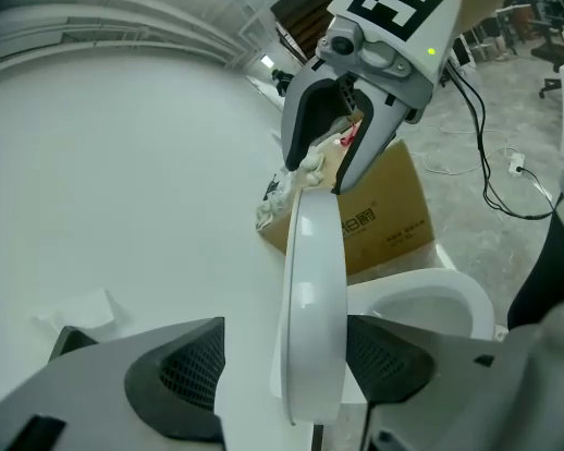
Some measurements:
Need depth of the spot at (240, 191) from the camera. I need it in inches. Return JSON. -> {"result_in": 39.3}
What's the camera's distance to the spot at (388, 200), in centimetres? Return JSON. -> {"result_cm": 66.3}
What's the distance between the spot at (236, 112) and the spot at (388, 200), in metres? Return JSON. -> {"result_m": 1.776}
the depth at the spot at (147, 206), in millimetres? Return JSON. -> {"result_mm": 538}
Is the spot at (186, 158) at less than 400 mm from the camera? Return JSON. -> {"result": false}
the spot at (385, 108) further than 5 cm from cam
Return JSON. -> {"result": true}
